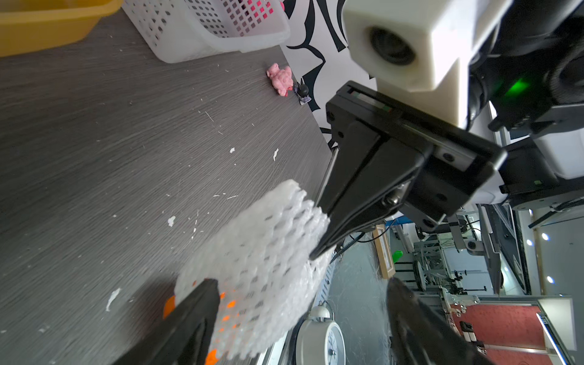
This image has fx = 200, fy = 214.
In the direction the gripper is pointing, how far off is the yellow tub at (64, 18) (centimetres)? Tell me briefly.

11.2 cm in the pointing direction.

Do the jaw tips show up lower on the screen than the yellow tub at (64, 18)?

Yes.

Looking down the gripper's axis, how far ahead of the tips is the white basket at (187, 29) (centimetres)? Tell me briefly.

18.5 cm.

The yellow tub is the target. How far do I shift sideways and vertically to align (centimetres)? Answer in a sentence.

Adjust 16.3 cm left and 11.6 cm up.

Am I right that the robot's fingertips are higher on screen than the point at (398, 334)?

Yes.

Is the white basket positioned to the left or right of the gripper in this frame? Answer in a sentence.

I'm going with left.

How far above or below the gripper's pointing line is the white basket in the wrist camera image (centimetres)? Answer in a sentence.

It's 11.9 cm up.

